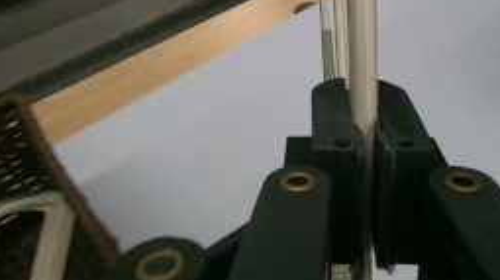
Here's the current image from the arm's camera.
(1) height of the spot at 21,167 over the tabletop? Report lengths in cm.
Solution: 5.6
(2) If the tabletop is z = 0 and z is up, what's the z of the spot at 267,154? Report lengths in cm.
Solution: 0.0
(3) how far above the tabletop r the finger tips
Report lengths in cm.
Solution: 25.8
